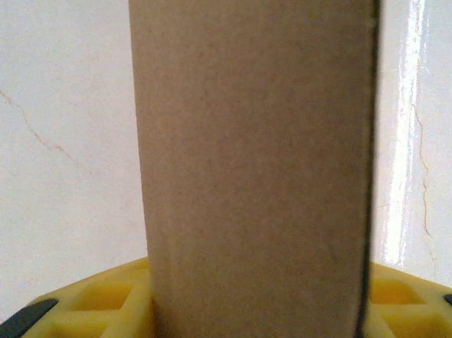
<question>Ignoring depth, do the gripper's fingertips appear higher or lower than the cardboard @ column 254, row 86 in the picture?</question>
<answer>lower</answer>
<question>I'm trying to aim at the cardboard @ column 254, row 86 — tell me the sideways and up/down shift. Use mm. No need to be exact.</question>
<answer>right by 0 mm, then up by 60 mm</answer>
